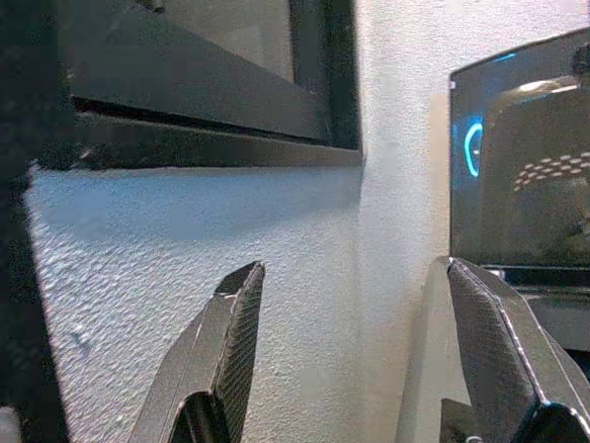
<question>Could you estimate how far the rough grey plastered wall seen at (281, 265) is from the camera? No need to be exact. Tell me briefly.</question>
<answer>0.44 m from the camera.</answer>
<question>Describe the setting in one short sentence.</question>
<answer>The camera faces the corner of a pale, rough-textured wall.</answer>
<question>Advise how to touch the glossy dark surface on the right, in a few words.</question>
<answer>Gently, to avoid scratching it.</answer>
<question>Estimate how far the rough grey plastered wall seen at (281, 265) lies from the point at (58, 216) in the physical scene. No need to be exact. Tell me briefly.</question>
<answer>Around 0.27 m, point to point.</answer>
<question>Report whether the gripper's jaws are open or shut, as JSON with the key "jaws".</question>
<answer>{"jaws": "open"}</answer>
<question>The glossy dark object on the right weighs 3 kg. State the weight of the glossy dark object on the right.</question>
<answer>3 kg</answer>
